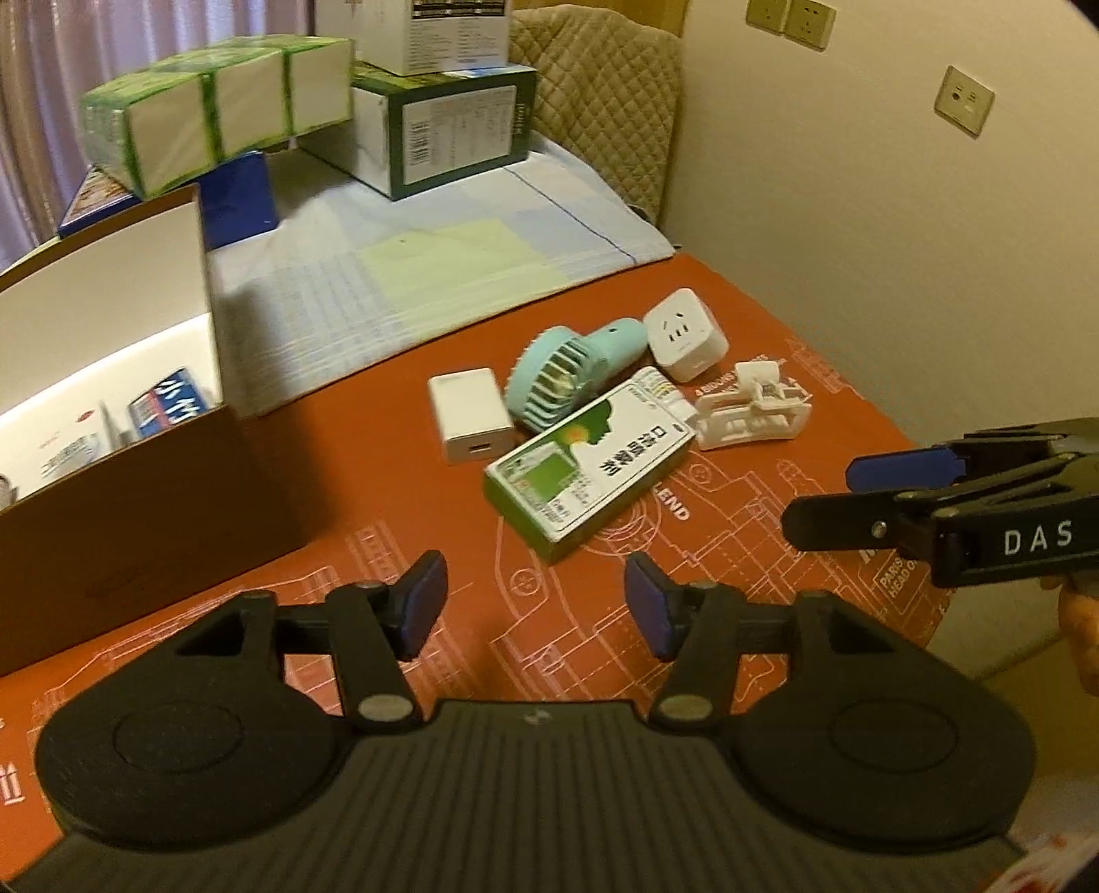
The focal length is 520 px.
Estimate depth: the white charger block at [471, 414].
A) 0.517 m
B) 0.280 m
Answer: B
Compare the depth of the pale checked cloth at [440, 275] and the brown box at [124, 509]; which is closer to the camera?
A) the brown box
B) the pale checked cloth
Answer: A
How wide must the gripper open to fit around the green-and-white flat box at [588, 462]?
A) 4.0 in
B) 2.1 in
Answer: B
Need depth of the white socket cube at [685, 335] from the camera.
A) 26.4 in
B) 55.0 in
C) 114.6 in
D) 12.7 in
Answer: D
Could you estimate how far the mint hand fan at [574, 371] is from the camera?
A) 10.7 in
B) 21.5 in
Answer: A
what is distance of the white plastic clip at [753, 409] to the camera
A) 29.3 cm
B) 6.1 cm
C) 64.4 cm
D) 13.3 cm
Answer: A
